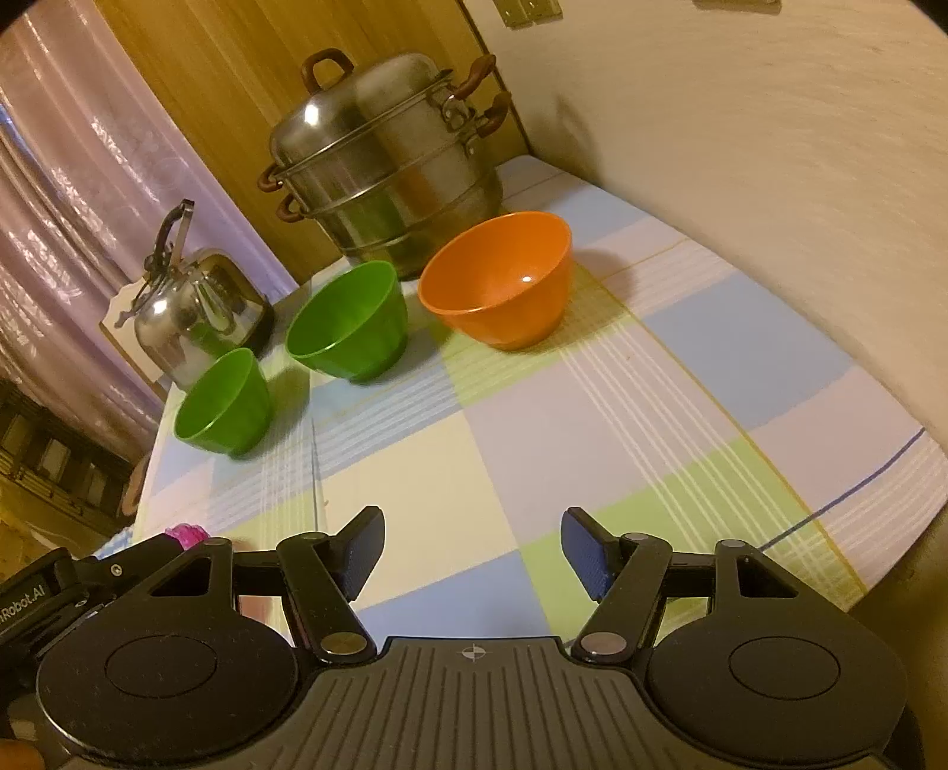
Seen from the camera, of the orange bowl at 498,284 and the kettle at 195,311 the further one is the kettle.
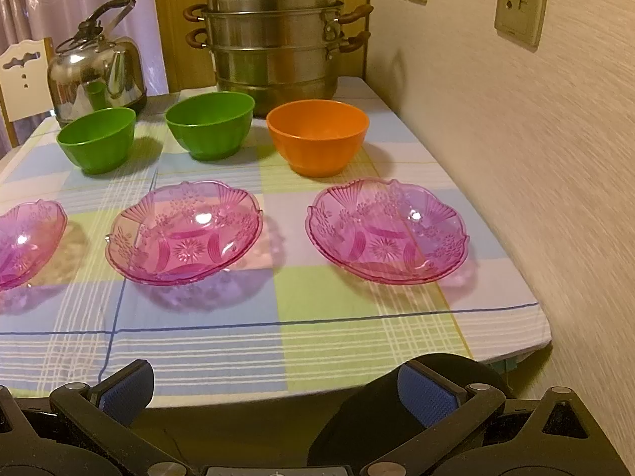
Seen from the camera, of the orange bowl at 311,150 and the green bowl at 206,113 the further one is the green bowl.
